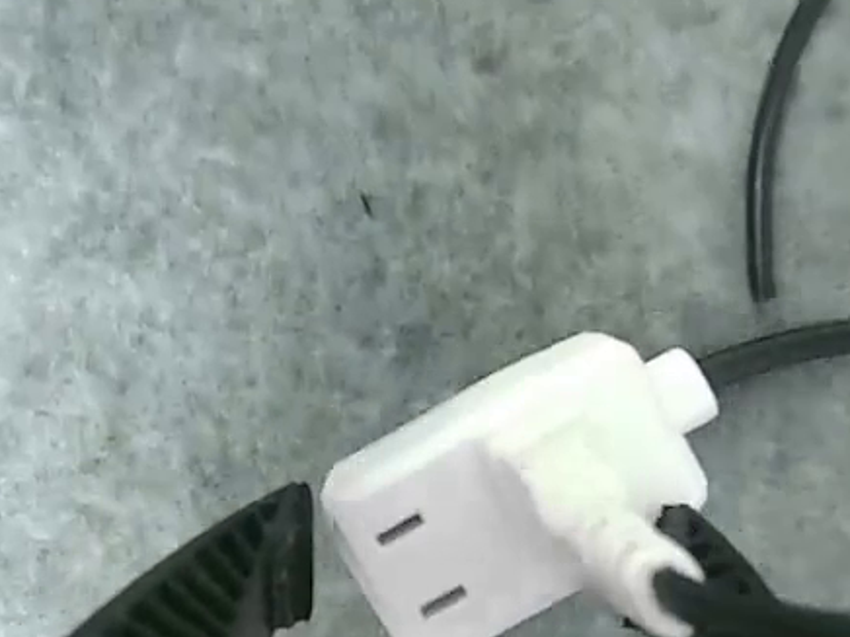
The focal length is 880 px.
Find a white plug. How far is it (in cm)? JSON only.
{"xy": [513, 501], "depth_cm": 11.3}
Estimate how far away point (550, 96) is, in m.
0.129
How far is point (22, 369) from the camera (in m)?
0.150
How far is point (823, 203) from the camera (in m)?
0.125
